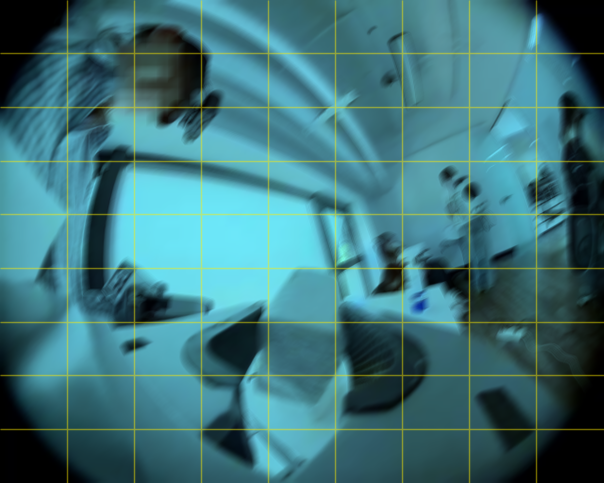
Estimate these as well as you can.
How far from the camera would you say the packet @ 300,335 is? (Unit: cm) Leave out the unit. 7.7
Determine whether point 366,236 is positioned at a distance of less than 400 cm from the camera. Yes
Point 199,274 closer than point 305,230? Yes
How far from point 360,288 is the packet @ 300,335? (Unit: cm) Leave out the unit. 221.9
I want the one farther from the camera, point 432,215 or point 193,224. point 432,215
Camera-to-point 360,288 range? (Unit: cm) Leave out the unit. 199.7
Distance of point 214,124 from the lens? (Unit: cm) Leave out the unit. 55.3
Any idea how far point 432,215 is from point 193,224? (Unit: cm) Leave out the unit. 333.2
